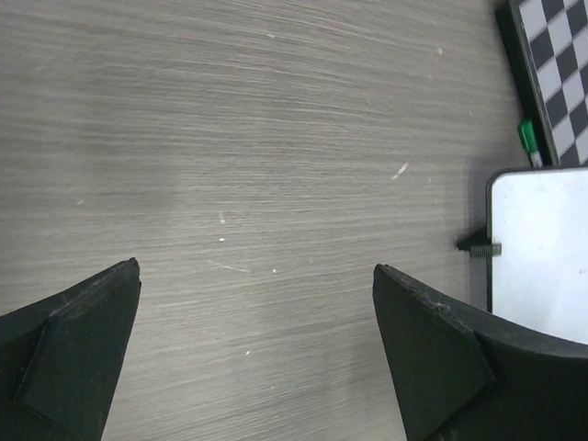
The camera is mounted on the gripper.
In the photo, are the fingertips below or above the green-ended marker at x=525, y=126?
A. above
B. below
B.
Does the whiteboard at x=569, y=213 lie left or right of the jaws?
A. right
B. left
A.
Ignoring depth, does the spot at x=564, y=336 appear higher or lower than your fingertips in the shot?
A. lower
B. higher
A.
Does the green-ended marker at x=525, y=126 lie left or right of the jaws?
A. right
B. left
A.
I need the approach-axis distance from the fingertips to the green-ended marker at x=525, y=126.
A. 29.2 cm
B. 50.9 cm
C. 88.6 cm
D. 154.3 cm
A.
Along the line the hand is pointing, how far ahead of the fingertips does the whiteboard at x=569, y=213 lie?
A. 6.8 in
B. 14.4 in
A.
